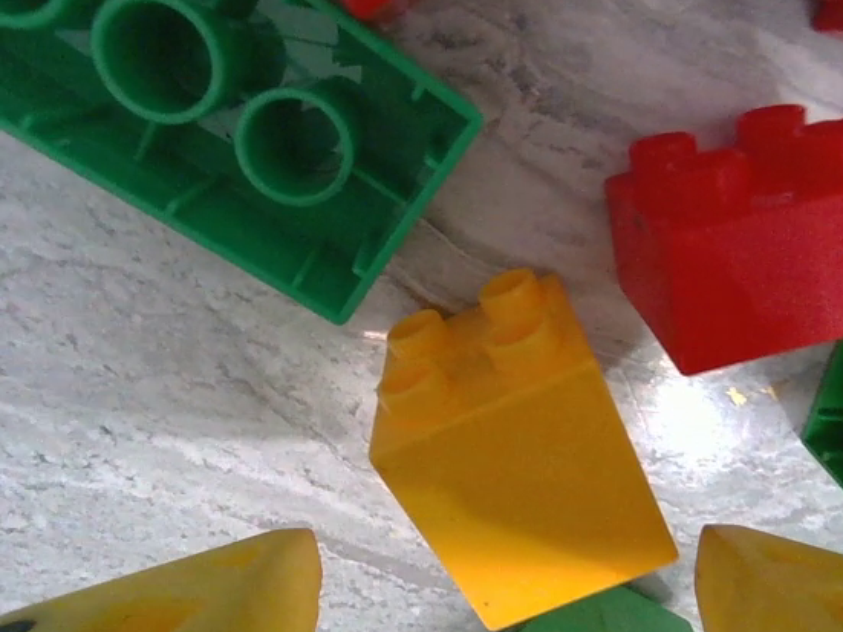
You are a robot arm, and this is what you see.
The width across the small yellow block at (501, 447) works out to 3.1 centimetres.
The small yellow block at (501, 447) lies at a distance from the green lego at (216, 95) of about 5.2 centimetres.
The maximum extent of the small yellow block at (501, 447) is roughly 4.7 centimetres.
